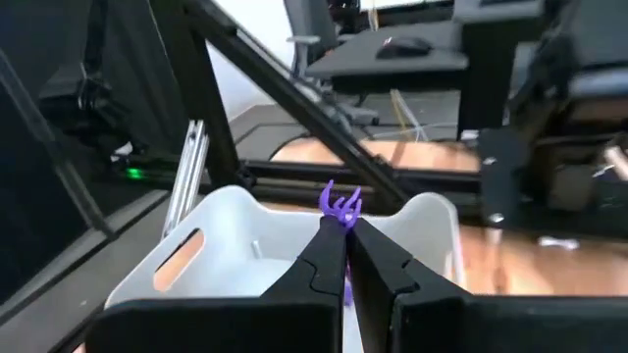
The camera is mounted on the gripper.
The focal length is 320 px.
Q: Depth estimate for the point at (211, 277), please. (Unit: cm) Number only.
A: 26.2
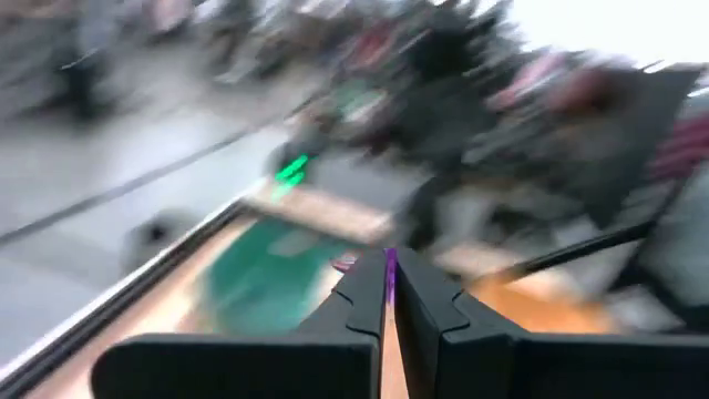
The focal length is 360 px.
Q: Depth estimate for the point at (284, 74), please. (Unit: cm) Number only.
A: 473.1
